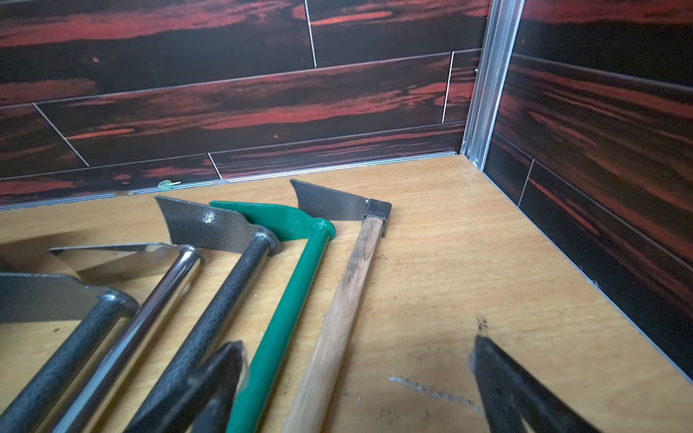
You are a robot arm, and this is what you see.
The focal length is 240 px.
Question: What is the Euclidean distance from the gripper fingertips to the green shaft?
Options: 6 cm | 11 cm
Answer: 11 cm

